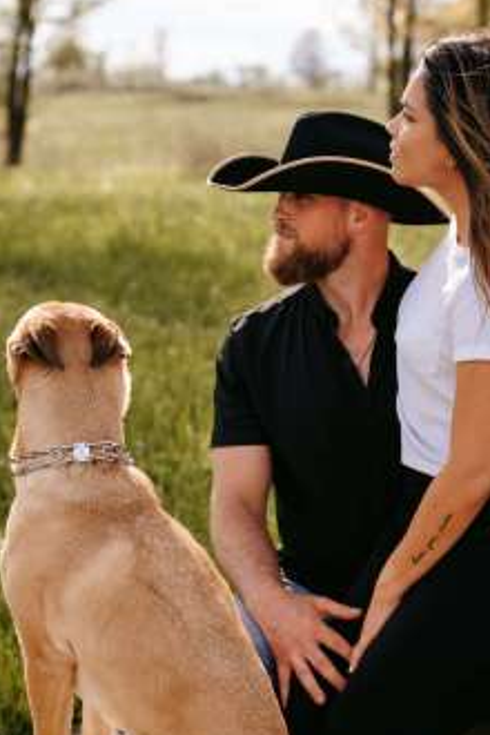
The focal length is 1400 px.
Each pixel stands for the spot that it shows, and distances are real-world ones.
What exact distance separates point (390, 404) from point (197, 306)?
24.5 ft

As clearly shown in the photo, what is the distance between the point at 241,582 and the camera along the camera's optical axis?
3867mm

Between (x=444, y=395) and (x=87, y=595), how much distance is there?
1014 millimetres

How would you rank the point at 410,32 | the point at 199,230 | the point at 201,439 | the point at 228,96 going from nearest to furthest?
the point at 201,439
the point at 199,230
the point at 410,32
the point at 228,96

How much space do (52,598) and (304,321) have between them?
1.31m

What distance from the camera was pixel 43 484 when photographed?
3.29 meters

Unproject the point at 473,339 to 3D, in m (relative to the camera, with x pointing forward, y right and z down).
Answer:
(3.23, 0.52, -0.06)

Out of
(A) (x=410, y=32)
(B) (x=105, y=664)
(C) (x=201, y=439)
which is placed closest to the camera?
(B) (x=105, y=664)

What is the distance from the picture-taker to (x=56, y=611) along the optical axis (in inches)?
124

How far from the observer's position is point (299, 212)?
4.11 m

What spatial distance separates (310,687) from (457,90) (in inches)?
59.5

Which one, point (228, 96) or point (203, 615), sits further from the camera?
point (228, 96)

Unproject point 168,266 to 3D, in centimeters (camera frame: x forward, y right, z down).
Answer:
(1269, -69, -91)

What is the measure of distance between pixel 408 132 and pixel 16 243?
1034 cm

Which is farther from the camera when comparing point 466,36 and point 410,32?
point 410,32

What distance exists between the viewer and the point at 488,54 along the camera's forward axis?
3.37 metres

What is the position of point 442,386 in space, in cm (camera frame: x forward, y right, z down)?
(346, 48, 5)

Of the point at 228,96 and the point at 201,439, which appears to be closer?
the point at 201,439

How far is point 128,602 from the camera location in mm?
3076

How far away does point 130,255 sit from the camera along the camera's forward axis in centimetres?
1315

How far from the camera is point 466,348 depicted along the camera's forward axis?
323 cm

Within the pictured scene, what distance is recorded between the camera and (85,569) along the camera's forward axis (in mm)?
3132

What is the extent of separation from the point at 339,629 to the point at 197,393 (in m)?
4.79
